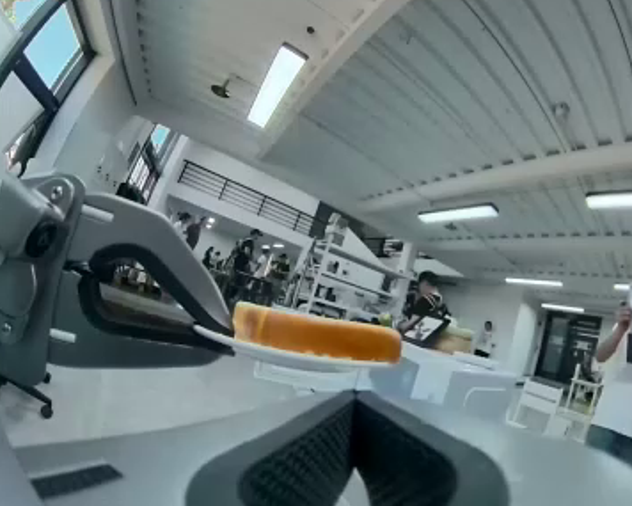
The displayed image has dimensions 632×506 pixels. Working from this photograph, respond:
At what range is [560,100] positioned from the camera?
127.2 centimetres

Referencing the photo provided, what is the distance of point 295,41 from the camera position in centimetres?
183.4

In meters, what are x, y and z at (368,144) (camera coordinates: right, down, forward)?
(0.575, -1.248, 2.902)

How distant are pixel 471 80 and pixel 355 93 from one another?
3.314 feet

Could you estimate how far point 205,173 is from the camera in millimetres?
5638

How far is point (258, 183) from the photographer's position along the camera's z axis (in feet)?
18.530

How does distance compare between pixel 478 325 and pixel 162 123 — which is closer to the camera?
pixel 162 123

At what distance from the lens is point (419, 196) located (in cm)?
328.6

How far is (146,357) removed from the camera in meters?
0.128

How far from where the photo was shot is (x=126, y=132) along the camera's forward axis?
3.383 meters

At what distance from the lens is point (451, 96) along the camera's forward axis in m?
1.781

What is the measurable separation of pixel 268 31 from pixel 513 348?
596.8cm

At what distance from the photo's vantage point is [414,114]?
2.161 meters

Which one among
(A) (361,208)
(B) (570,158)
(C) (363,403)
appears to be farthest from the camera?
(A) (361,208)

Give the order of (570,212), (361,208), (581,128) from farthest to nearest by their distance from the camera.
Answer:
(361,208) > (570,212) > (581,128)

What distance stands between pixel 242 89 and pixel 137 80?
150.3 centimetres

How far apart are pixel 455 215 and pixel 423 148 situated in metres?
0.935

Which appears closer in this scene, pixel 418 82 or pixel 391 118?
pixel 418 82

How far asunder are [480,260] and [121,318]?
536.1cm

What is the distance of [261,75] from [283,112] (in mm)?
425

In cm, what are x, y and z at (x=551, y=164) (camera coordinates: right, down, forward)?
(206.0, -82.0, 177.0)

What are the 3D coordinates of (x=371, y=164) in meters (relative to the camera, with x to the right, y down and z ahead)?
(0.693, -1.140, 3.266)

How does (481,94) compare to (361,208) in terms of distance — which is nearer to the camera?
(481,94)
